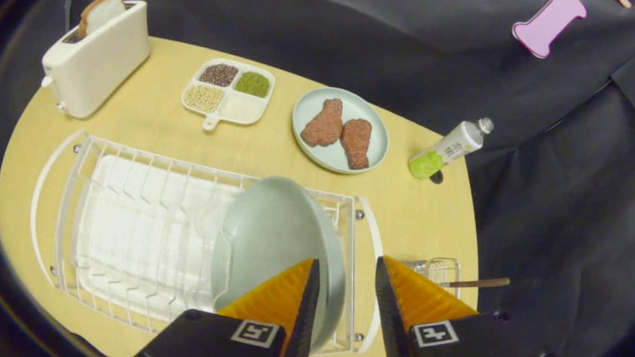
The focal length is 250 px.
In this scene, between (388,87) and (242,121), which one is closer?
(242,121)

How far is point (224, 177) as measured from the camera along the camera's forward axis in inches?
14.54

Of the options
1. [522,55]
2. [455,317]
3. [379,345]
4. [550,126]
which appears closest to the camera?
[455,317]

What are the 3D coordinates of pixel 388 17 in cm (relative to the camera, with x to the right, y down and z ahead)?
(14.2, -40.7, 40.9)

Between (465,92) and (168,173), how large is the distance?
0.751 m

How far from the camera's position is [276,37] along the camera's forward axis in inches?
19.38

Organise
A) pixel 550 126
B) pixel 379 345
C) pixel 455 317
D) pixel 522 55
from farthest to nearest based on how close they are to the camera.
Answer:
pixel 550 126 > pixel 522 55 > pixel 379 345 > pixel 455 317

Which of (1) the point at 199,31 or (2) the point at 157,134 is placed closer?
(2) the point at 157,134

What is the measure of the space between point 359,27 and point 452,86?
32.5cm

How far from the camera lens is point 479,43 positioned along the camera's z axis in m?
0.413

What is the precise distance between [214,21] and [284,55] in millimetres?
220

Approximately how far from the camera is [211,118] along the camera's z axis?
40.8 cm

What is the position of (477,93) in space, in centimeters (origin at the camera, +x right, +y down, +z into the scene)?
(46.3, -28.5, 56.3)

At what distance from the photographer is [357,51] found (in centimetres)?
51.7

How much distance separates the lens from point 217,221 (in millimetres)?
338

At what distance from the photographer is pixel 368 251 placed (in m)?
0.422

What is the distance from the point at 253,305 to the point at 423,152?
1.613 ft

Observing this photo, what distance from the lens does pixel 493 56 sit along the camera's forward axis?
1.425 feet

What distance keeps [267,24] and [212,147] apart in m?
0.353

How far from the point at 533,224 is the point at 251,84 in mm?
1023

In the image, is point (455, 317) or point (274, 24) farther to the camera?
point (274, 24)

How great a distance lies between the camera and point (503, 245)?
715mm

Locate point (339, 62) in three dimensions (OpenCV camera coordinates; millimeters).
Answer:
(48, -337, 554)
